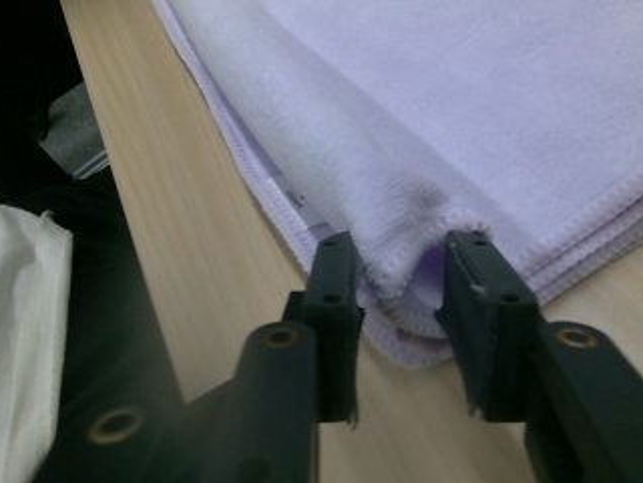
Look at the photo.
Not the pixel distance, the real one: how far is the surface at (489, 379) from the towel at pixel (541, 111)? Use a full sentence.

The distance separating the surface at (489, 379) and the towel at pixel (541, 111) is roughly 11.0cm.

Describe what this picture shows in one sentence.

A dark two-fingered gripper is pinching the corner of a folded pale lavender cloth on a light wooden table, with some white fabric off to the left.

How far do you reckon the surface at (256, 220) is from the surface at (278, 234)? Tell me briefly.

Straight-line distance, the surface at (256, 220) to the surface at (278, 234): 1.4cm.

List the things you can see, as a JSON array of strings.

["folded pale lavender cloth", "light wooden table", "dark gripper fingers", "white fabric at the left edge"]

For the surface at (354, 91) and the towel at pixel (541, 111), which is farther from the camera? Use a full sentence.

Between the surface at (354, 91) and the towel at pixel (541, 111), the greater distance from the camera belongs to the surface at (354, 91).

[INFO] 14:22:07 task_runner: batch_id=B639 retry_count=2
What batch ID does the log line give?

The batch ID is B639.

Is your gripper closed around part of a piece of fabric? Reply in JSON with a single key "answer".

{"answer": "yes"}

